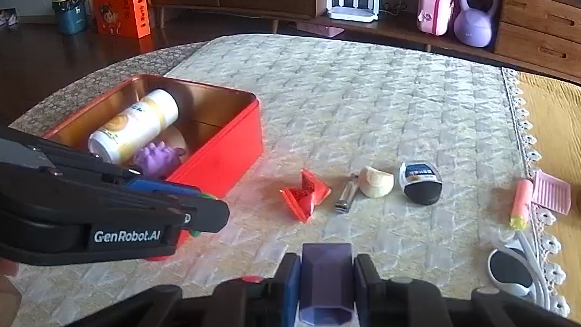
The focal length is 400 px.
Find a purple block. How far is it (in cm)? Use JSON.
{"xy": [326, 303], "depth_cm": 11.8}
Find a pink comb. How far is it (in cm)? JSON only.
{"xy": [551, 191], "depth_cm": 36.2}
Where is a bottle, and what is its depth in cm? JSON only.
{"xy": [144, 119], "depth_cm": 38.3}
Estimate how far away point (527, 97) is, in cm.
53.7
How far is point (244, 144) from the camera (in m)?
0.374
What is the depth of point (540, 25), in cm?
137.0
